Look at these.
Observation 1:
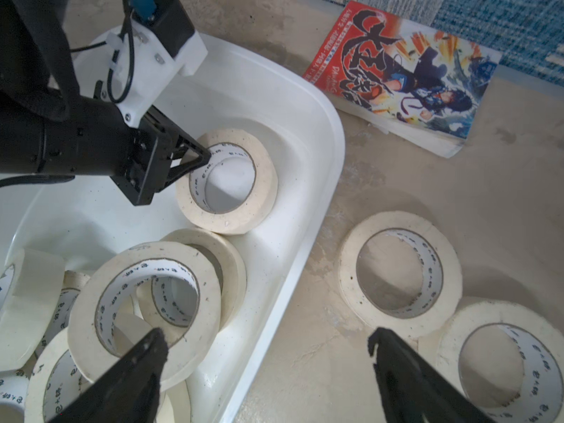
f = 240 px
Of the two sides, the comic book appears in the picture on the right.
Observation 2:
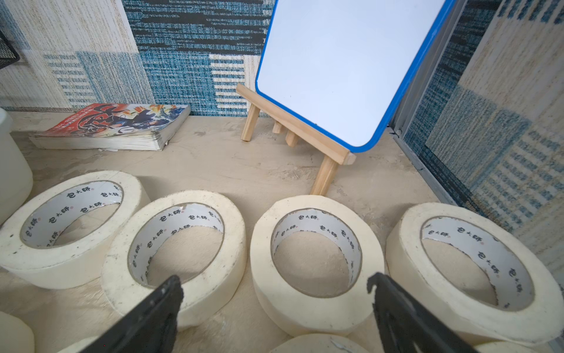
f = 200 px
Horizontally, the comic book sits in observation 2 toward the left.
